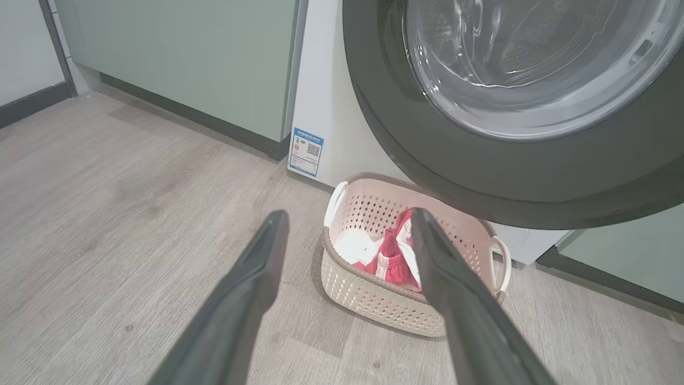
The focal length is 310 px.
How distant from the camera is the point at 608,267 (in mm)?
632

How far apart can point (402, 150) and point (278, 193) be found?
33.4cm

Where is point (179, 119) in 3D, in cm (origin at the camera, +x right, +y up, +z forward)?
(-44.1, 19.8, 86.8)

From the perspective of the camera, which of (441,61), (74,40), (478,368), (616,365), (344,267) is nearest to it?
(478,368)

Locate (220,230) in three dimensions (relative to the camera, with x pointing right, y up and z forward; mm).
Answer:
(-244, -76, 636)

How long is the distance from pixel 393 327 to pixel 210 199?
46.4 centimetres

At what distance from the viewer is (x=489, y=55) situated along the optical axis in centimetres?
49.6

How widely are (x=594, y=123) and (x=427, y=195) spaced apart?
315 mm

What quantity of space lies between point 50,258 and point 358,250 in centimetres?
54.3

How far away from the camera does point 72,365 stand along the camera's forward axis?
0.421 m

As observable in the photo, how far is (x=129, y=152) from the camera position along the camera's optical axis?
2.432 feet

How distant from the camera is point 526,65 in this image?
482 mm

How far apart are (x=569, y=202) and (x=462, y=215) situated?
0.274 m

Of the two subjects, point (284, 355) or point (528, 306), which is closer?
point (284, 355)

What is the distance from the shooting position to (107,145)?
0.745 m

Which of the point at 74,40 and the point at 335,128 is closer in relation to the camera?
the point at 335,128

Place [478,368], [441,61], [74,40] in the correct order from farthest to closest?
[74,40], [441,61], [478,368]

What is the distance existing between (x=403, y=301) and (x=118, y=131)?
79.1cm

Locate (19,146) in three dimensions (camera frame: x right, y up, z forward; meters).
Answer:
(-0.705, 0.101, 0.685)

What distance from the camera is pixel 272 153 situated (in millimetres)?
802

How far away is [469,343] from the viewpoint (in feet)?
0.200

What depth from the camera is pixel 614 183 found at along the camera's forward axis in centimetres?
29.2

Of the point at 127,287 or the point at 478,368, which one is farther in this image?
the point at 127,287
